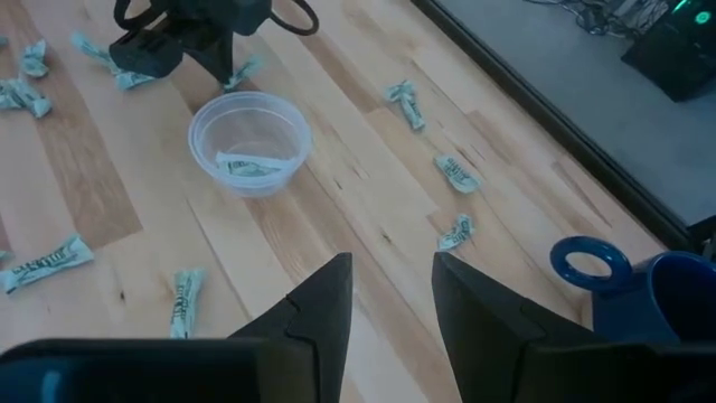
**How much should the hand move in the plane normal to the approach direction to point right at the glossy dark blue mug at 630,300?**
Move the gripper 22.2 cm right and 13.1 cm down.

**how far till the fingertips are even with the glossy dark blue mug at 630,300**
Still 16.6 cm.

